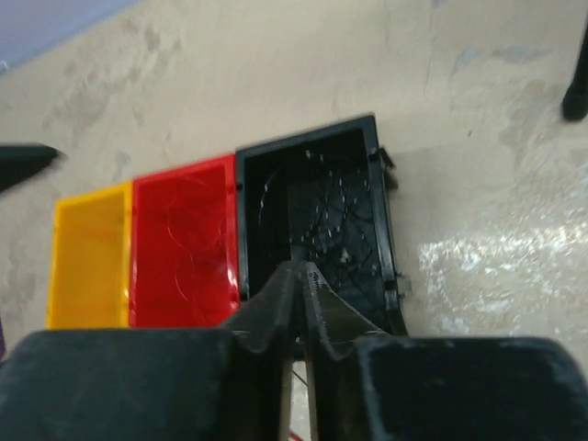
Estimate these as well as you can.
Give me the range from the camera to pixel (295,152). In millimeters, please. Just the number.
295

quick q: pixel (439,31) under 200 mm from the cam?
No.

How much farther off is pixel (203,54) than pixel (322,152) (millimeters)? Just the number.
156

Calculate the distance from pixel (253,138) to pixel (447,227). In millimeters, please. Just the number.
223

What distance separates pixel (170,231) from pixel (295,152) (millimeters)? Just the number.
158

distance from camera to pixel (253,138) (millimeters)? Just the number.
398

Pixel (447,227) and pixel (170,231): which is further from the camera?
pixel (170,231)

